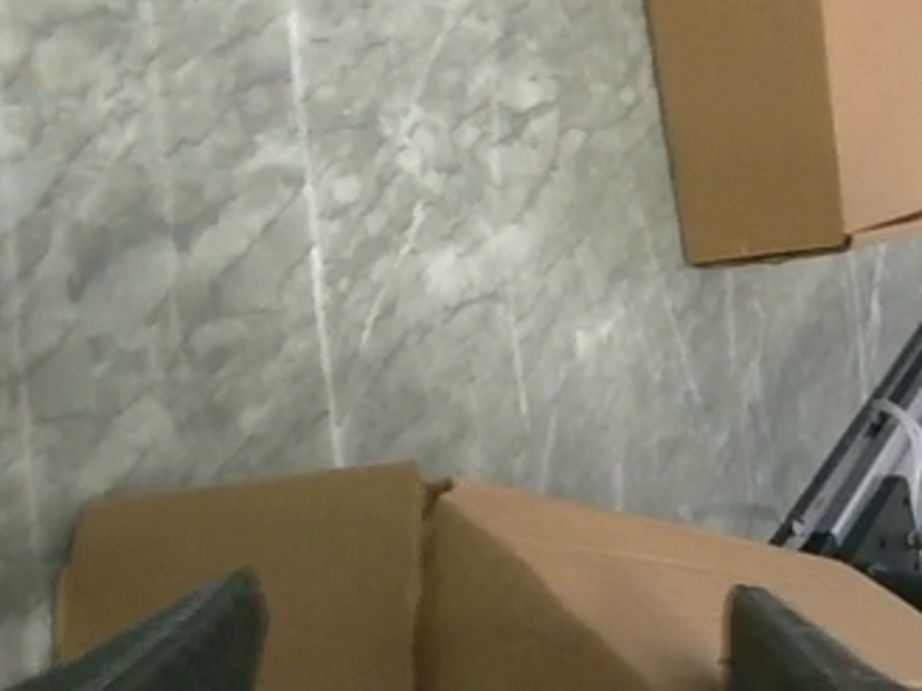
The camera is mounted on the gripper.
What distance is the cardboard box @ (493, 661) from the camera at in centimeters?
Its depth is about 16.0 centimetres.
